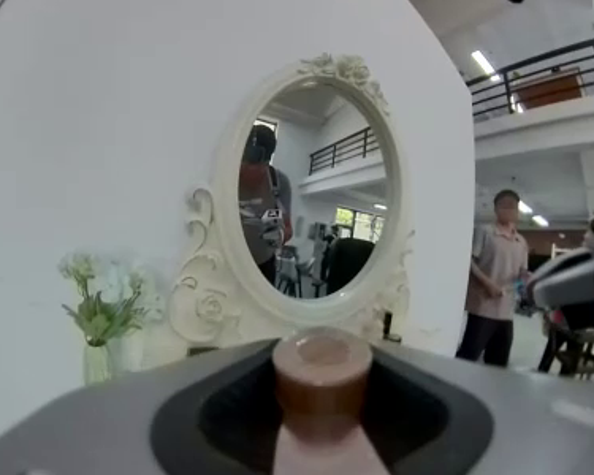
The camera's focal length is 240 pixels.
more remote of the surface at (488, 157) and the surface at (138, 46) - the surface at (488, 157)
more distant: the surface at (125, 250) or the surface at (442, 326) - the surface at (442, 326)
lens-to-surface at (490, 29) distance - 2.870 m
